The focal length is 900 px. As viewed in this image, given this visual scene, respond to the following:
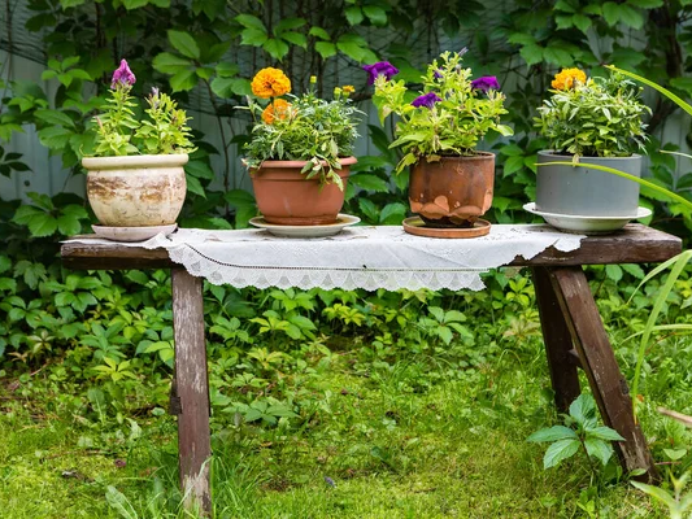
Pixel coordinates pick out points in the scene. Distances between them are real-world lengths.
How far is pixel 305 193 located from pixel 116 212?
0.50m

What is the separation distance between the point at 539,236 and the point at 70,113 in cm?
211

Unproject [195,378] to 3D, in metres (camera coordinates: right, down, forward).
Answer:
(-0.39, 0.31, 2.36)

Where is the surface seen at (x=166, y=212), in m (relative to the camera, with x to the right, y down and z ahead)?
(-0.48, -0.13, 2.42)

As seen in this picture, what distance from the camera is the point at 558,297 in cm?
252

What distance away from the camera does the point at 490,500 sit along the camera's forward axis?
8.34 feet

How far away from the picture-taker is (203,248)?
7.68 feet

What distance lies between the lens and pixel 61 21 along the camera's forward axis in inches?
164

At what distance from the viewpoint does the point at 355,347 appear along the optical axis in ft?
12.9

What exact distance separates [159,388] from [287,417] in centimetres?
62

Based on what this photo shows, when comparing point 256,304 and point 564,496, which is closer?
point 564,496

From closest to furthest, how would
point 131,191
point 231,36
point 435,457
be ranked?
point 131,191, point 435,457, point 231,36

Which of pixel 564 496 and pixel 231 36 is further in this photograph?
pixel 231 36

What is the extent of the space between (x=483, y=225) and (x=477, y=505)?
787 millimetres

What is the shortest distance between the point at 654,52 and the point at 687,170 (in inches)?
26.1

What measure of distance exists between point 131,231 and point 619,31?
9.25 feet

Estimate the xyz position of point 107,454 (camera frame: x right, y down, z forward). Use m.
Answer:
(-0.77, 0.63, 2.91)

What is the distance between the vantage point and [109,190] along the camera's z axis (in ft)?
7.70

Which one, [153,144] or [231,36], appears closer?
[153,144]

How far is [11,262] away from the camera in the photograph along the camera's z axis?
377 cm

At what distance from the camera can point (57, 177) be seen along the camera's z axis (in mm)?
4192

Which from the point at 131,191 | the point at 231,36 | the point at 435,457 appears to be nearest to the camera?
the point at 131,191

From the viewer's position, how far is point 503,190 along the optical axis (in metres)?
4.10
